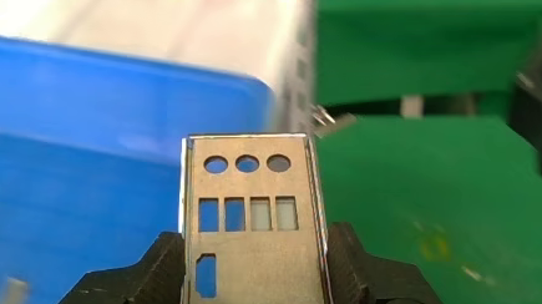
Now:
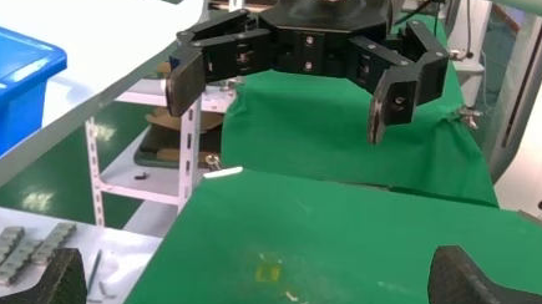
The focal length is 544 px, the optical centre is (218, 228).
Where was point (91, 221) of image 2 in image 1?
hidden
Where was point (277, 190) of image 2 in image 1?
[403, 137]
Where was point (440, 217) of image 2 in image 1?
out of view
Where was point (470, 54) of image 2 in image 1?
out of view
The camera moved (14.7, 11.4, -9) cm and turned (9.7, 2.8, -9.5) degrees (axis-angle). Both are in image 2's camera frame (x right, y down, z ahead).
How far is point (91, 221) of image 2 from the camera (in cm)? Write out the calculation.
Same point in image 1: hidden, so can't triangulate
Estimated depth ≈ 209.8 cm
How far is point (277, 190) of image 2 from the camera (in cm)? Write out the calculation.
Same point in image 1: (403, 137)
Lens distortion: small
Without the rotation = (403, 137) rotated by (-9.7, -2.8, 9.5) degrees = (377, 259)
Shift in x = 377 − 277 = 100 px
Pixels from centre = 377 − 218 = 159 px
Depth = (focal length × move right − pixels from centre × move ahead) ÷ shift = (544 × 14.7 − 159 × (-9)) ÷ 100 = (7996.8 − (-1431)) ÷ 100 = 9427.8 ÷ 100 = 94.3 cm
